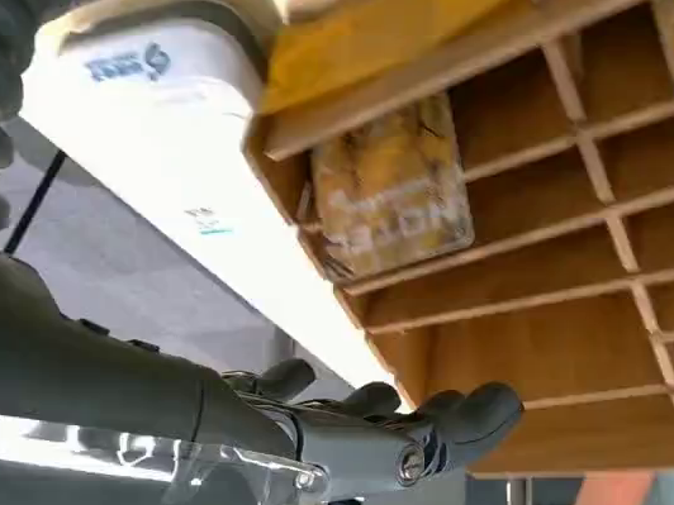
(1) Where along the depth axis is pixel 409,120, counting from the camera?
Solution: Approx. 175 millimeters
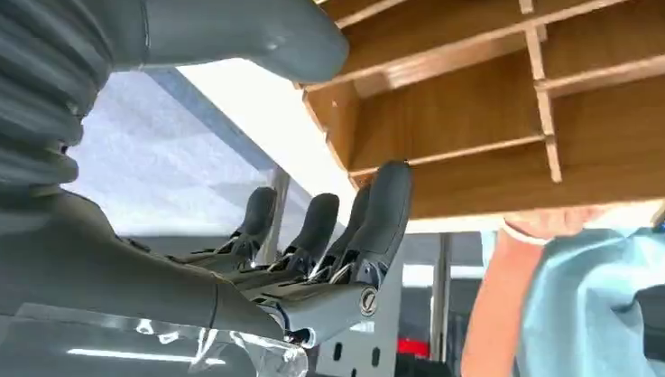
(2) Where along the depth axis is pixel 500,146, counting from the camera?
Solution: Approx. 180 millimeters
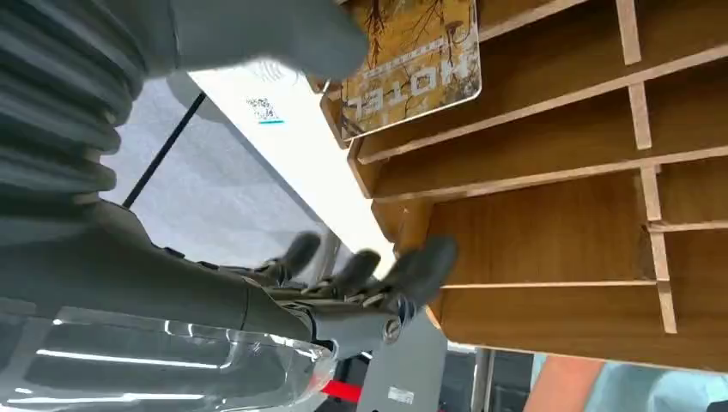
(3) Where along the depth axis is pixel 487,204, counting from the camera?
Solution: Approx. 194 millimeters
